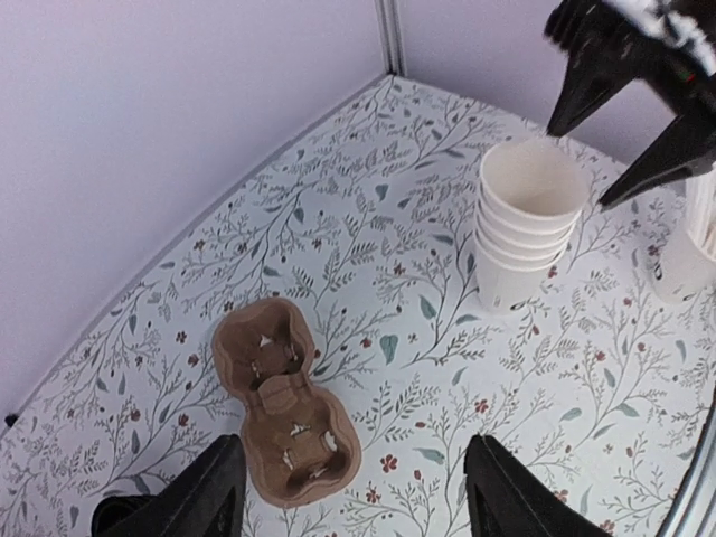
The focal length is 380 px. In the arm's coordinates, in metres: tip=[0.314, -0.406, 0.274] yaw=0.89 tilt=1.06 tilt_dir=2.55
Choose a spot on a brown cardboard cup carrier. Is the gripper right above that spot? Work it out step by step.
Brown cardboard cup carrier: at (285, 403)
Spot straight below the gripper: (399, 484)
Offset right in the picture ≈ -0.100 m
Offset up in the picture ≈ 0.073 m
Picture right, in the arm's axes = (cos(yaw), sin(yaw)) = (cos(0.89), sin(0.89)) = (0.629, 0.777)
Picture up, in the arm's axes = (-sin(yaw), cos(yaw)) = (-0.777, 0.629)
Move = offset right × picture right + offset up × picture up = -0.100 × (0.629, 0.777) + 0.073 × (-0.777, 0.629) = (-0.120, -0.032) m
Target = tip + move = (0.314, -0.406) + (-0.120, -0.032) = (0.194, -0.438) m
Distance to move = √((-0.120)² + (-0.032)²) = 0.124 m
Lined up (within 0.02 m)? 0.124 ≥ 0.02, so no
